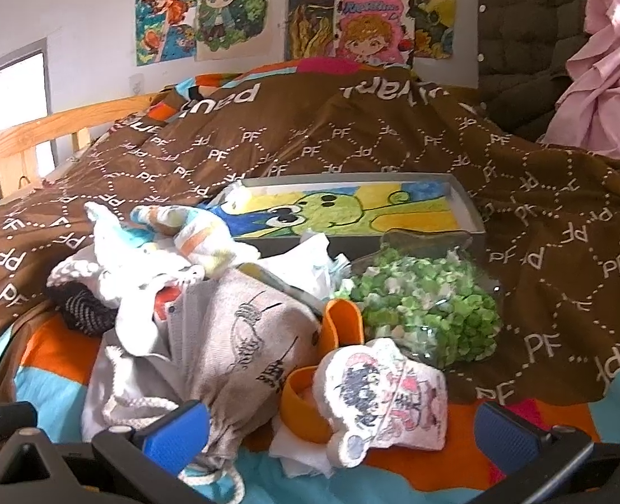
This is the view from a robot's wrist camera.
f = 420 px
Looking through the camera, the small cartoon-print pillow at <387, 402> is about 8.4 inches away.
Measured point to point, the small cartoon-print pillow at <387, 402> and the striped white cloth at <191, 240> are 8.2 inches apart.
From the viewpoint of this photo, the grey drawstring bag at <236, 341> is 11.0 inches away.
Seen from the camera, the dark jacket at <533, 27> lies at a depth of 28.7 inches.
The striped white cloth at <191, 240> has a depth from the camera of 13.3 inches.
